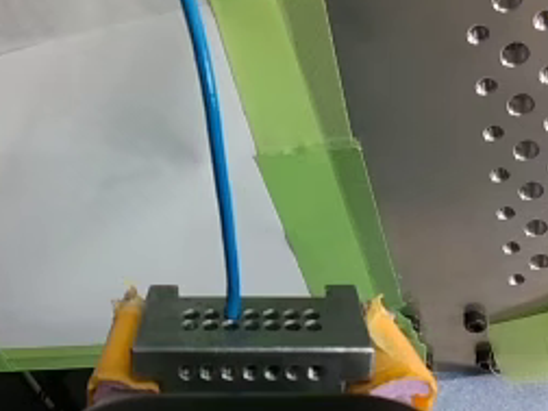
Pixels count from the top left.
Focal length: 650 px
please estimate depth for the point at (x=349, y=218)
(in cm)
28.5 cm.

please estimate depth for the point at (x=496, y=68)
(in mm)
227 mm.

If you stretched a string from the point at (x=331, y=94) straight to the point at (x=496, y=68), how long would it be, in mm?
56 mm.

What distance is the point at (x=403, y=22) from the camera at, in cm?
22.1 cm.

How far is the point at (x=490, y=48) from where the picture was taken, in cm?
22.2 cm.

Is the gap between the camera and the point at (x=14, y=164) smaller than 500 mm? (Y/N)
Y.

